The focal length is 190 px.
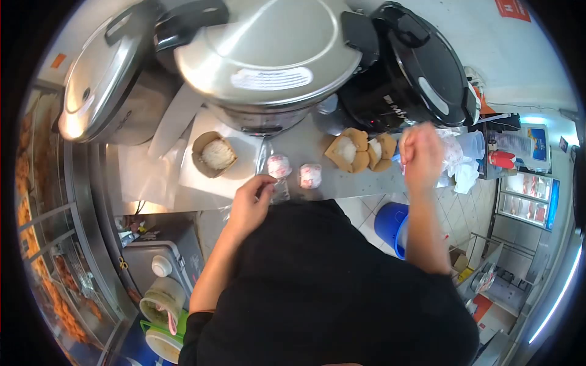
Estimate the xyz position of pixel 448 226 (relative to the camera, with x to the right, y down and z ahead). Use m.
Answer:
(2.183, 0.544, 2.142)

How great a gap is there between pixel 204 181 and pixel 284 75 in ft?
1.529

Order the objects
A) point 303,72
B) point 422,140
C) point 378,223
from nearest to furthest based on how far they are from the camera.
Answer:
1. point 422,140
2. point 303,72
3. point 378,223

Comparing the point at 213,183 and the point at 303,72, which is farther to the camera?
the point at 213,183

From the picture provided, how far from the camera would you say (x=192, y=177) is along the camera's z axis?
561 mm

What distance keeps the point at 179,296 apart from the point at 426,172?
0.873 meters

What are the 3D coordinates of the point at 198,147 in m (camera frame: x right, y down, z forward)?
(-0.305, -0.125, 0.481)

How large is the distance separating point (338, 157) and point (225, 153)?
14.83 inches

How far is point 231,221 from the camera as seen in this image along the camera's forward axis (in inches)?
14.74

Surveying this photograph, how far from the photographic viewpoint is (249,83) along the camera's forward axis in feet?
0.802

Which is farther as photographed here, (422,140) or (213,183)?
(213,183)

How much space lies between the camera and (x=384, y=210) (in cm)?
175.4

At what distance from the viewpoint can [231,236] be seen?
35.7 cm

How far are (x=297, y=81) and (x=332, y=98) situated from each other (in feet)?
1.400

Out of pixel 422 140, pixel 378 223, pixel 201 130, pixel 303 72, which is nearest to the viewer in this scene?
pixel 422 140

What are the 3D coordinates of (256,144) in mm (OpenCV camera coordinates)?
(-152, -154, 597)

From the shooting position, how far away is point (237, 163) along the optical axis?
0.590m

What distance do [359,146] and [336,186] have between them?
0.574ft

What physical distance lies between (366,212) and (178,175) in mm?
1540

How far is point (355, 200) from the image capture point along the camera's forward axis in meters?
1.547

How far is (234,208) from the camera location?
1.251ft

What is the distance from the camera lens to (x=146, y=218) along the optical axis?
117.8 cm
